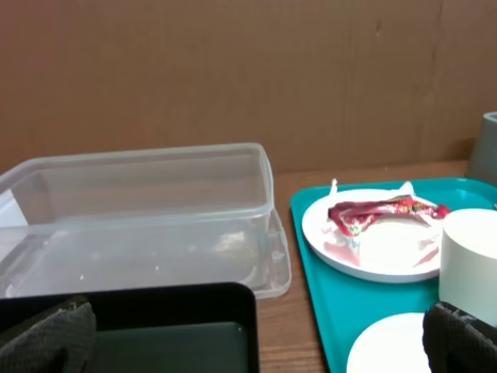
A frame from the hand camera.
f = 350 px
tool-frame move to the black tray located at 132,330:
left 0.12 metres; down 0.18 metres; forward 0.16 metres
